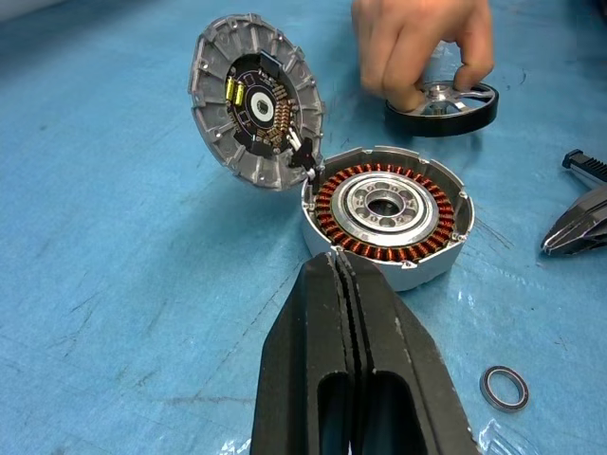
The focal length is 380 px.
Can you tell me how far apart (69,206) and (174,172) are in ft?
0.244

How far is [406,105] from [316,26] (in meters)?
0.246

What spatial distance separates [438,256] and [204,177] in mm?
175

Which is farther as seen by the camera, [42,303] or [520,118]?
[520,118]

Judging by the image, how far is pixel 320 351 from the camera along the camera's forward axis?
0.212 ft

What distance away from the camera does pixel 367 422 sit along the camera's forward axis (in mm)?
67

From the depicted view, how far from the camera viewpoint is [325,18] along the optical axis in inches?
18.65

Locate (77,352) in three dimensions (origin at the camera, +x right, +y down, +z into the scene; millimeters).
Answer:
(-117, 64, 192)

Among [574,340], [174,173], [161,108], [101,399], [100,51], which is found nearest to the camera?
[101,399]

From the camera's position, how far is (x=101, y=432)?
0.555 feet

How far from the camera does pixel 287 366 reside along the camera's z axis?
65 mm

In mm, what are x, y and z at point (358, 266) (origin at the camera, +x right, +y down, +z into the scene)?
(13, 9, 86)

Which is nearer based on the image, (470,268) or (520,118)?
(470,268)

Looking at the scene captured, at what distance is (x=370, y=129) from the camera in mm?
319

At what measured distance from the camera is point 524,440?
0.171 meters

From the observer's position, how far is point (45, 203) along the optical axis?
25.7cm

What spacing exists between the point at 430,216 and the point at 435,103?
115 mm

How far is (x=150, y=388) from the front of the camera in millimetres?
182

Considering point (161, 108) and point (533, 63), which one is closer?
point (161, 108)

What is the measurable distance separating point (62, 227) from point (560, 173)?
0.366m

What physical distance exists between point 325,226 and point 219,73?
0.322 feet

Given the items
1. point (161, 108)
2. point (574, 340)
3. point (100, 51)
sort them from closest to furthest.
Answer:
point (574, 340), point (161, 108), point (100, 51)

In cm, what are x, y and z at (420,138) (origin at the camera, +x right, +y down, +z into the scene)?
(9.9, -7.6, 31.4)
